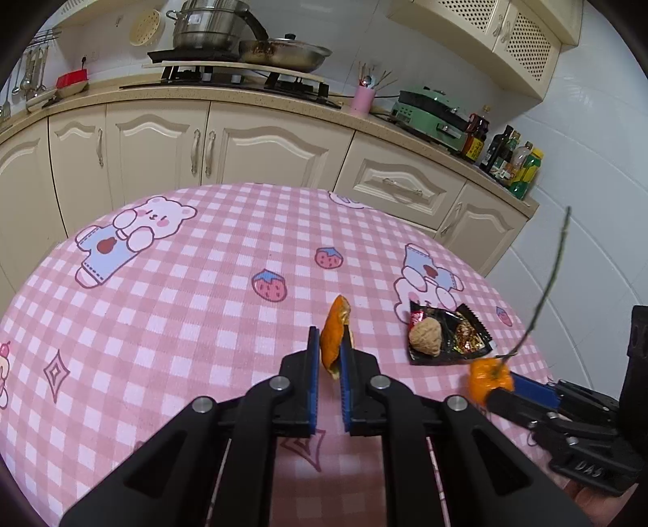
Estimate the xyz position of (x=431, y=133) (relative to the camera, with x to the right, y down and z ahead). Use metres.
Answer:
(0.360, -0.470, 0.708)

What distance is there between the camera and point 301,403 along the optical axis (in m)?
0.071

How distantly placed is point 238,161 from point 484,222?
88.6 centimetres

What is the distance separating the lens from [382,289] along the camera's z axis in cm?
22.1

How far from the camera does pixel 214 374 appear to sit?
12.3 cm

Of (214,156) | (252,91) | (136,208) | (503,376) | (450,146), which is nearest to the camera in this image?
(503,376)

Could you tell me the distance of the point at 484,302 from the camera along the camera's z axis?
262 millimetres

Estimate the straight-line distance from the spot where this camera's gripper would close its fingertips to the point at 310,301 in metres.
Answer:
0.057

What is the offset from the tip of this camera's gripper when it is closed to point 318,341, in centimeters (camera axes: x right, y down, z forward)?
(-0.3, -0.3, -2.2)

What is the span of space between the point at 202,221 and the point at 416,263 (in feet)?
0.756

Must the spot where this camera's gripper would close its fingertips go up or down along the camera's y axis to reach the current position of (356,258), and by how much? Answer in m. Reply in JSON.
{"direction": "up", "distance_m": 0.048}

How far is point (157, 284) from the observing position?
149 millimetres

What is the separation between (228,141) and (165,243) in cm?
55.0

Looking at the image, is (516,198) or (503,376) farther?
(516,198)

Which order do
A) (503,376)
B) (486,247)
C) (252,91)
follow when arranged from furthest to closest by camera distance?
(486,247), (252,91), (503,376)

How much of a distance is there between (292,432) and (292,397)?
0.041 feet

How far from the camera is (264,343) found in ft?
0.487

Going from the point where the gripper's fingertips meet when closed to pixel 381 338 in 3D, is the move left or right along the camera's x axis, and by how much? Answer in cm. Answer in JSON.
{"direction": "right", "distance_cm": 4.2}

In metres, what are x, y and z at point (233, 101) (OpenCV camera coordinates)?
(-0.243, -0.446, 0.511)

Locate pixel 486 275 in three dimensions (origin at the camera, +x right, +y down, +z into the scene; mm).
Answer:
(764, 22, 1016)

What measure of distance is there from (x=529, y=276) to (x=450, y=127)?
2.170ft

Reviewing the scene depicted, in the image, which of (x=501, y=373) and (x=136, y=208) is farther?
(x=136, y=208)

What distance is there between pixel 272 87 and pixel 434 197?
2.261 feet

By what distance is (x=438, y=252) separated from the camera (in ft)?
1.016

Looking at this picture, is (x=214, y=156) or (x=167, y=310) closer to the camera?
(x=167, y=310)

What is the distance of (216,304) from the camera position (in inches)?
6.18

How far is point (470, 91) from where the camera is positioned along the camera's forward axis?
897mm
